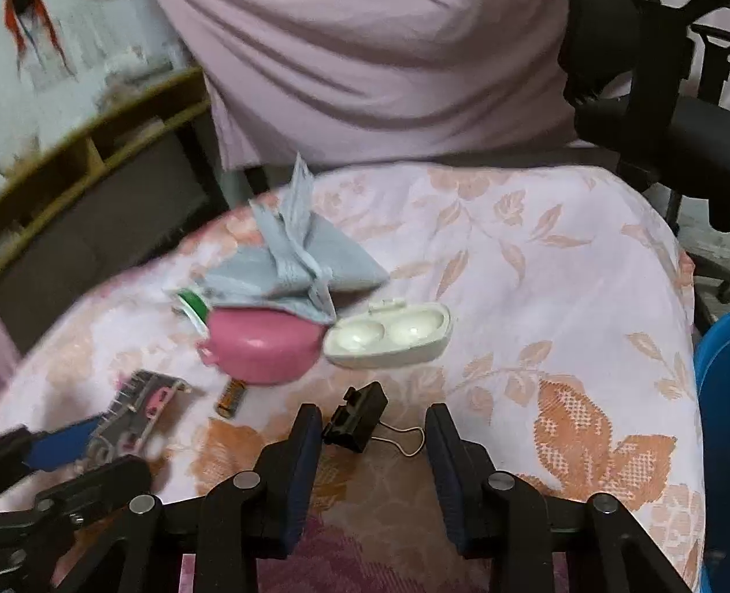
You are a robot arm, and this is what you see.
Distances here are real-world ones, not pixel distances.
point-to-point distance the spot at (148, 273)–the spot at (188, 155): 129.0 centimetres
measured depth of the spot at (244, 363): 14.5 centimetres
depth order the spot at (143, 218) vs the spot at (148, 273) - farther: The spot at (143, 218)
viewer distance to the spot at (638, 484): 7.4 centimetres
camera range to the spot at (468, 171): 21.3 centimetres
